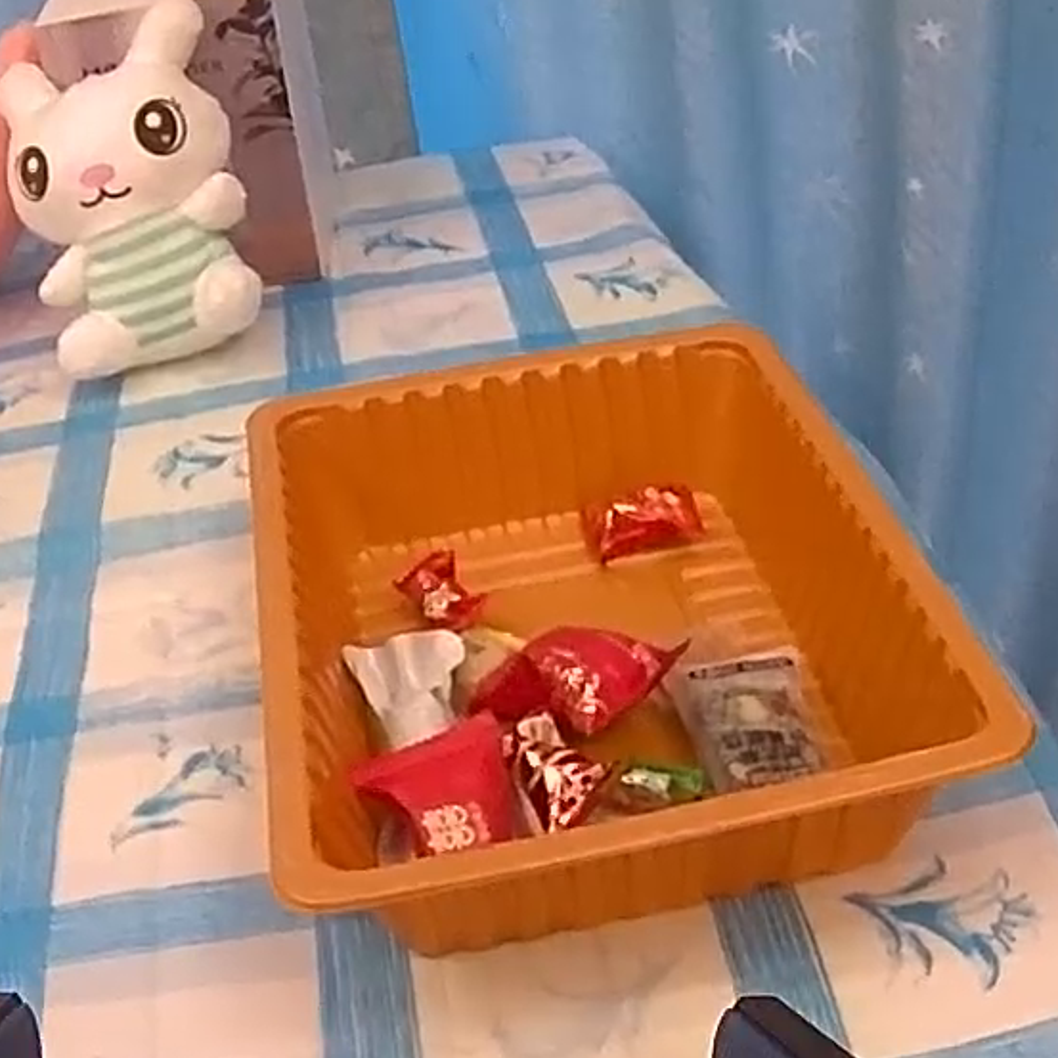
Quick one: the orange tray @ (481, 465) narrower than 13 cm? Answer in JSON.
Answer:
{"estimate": false}
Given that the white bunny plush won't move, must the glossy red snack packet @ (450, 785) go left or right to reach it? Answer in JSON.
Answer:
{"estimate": "left"}
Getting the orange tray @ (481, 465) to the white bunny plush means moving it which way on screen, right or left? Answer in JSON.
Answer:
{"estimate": "left"}
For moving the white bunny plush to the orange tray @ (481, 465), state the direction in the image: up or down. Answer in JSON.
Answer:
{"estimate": "down"}
